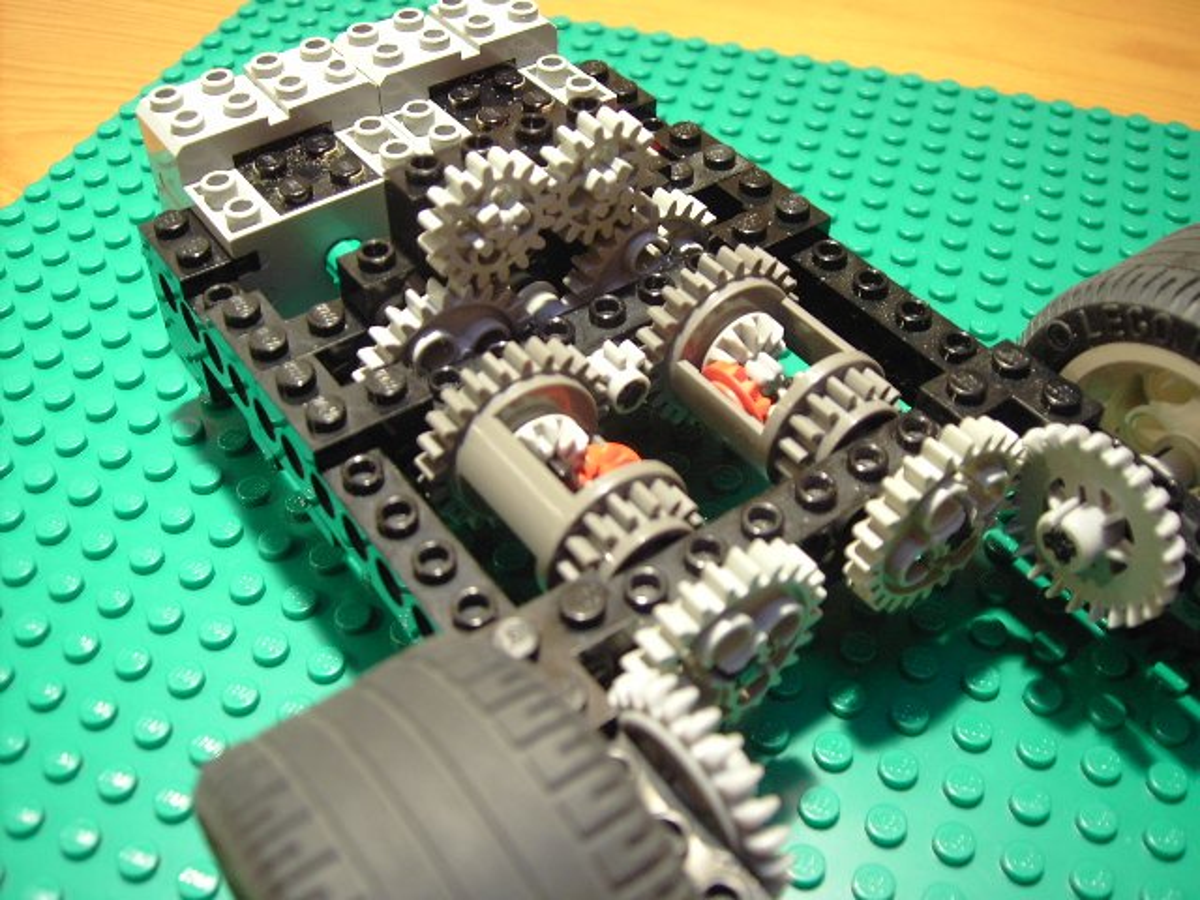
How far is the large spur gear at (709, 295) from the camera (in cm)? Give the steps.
Endpoints: (644, 349), (775, 257)
Physical size ≈ 2.2 cm
Size in pixels = sqrt((775 - 644)^2 + (349 - 257)^2) = 160 px
Focal length ≈ 1210 px
Depth = focal length * physical size / size in pixels = 1210 * 2.2 / 160 = 16.6 cm
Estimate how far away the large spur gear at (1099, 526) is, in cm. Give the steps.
Endpoints: (1104, 433), (1106, 627)
Physical size ≈ 2.3 cm
Size in pixels = sqrt((1106 - 1104)^2 + (627 - 433)^2) = 194 px
Depth = focal length * physical size / size in pixels = 1210 * 2.3 / 194 = 14.3 cm
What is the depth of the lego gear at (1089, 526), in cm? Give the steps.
Endpoints: (1104, 433), (1106, 627)
Physical size ≈ 2.3 cm
Size in pixels = sqrt((1106 - 1104)^2 + (627 - 433)^2) = 194 px
Depth = focal length * physical size / size in pixels = 1210 * 2.3 / 194 = 14.3 cm
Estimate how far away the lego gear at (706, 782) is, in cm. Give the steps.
Endpoints: (618, 676), (787, 870)
Physical size ≈ 2.4 cm
Size in pixels = sqrt((787 - 618)^2 + (870 - 676)^2) = 257 px
Depth = focal length * physical size / size in pixels = 1210 * 2.4 / 257 = 11.3 cm
